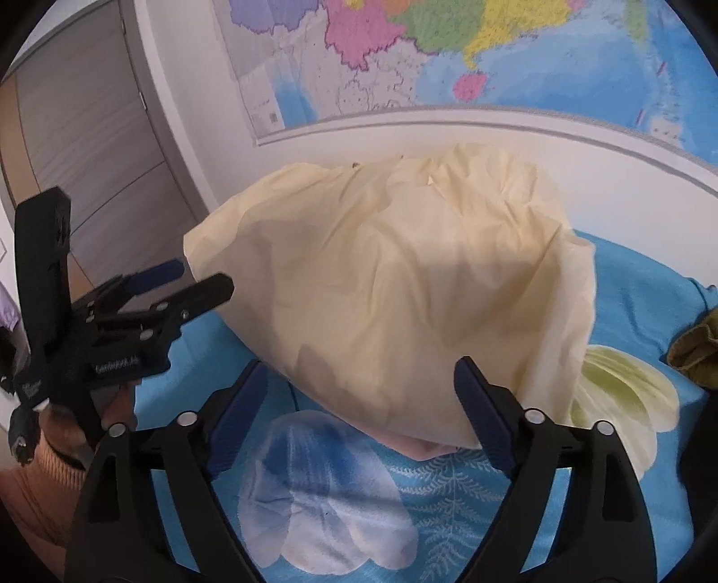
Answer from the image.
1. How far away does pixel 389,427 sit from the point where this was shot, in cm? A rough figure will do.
about 12cm
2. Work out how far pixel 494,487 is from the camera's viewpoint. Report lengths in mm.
about 121mm
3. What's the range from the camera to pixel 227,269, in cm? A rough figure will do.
about 22cm
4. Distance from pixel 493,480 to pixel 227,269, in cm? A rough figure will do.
about 26cm
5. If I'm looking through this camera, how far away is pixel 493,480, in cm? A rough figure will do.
about 12cm
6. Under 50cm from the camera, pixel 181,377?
yep
